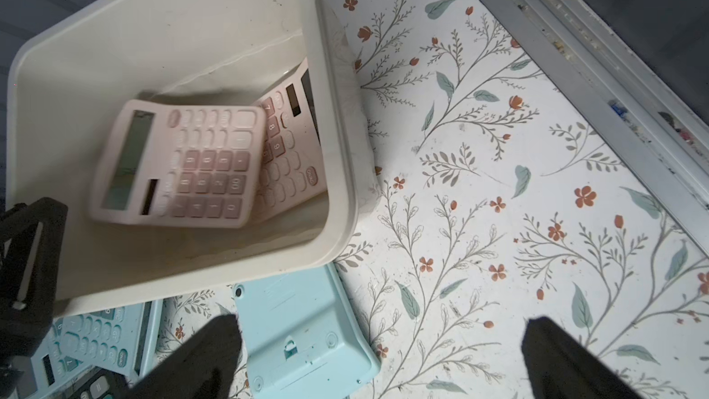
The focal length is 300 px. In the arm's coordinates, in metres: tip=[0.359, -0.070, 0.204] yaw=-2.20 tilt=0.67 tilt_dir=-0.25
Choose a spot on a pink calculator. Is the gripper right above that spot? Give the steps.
Pink calculator: at (178, 168)
Spot straight below the gripper: (445, 250)
Offset right in the picture ≈ -0.258 m
Offset up in the picture ≈ 0.071 m
Picture right, in the arm's axes = (cos(yaw), sin(yaw)) = (cos(-2.20), sin(-2.20)) = (-0.589, -0.808)
Picture up, in the arm's axes = (-sin(yaw), cos(yaw)) = (0.808, -0.589)
Move = offset right · picture right + offset up · picture up = -0.258 · (-0.589, -0.808) + 0.071 · (0.808, -0.589) = (0.209, 0.167) m
New position = tip + move = (0.359, -0.070) + (0.209, 0.167) = (0.568, 0.097) m
Length of the move = √(0.209² + 0.167²) = 0.268 m
Lined up (within 0.02 m)? 0.268 ≥ 0.02, so no
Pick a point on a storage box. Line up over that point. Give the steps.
Storage box: at (202, 31)
Spot straight below the gripper: (445, 250)
Offset right in the picture ≈ -0.202 m
Offset up in the picture ≈ 0.182 m
Picture right, in the arm's axes = (cos(yaw), sin(yaw)) = (cos(-2.20), sin(-2.20)) = (-0.589, -0.808)
Picture up, in the arm's axes = (-sin(yaw), cos(yaw)) = (0.808, -0.589)
Move = offset right · picture right + offset up · picture up = -0.202 · (-0.589, -0.808) + 0.182 · (0.808, -0.589) = (0.266, 0.056) m
New position = tip + move = (0.359, -0.070) + (0.266, 0.056) = (0.625, -0.014) m
Length of the move = √(0.266² + 0.056²) = 0.272 m
Already lined up (within 0.02 m)? 0.272 ≥ 0.02, so no
